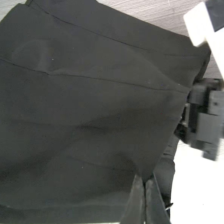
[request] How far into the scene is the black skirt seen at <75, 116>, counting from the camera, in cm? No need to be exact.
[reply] 23 cm.
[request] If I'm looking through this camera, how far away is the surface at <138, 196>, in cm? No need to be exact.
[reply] 7 cm.
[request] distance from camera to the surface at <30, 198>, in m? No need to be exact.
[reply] 0.22 m.
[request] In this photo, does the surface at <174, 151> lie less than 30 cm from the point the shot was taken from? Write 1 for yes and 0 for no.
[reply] 1
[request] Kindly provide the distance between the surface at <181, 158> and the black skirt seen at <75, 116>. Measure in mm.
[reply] 190 mm.
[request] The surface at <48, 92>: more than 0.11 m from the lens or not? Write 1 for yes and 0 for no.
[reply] 1
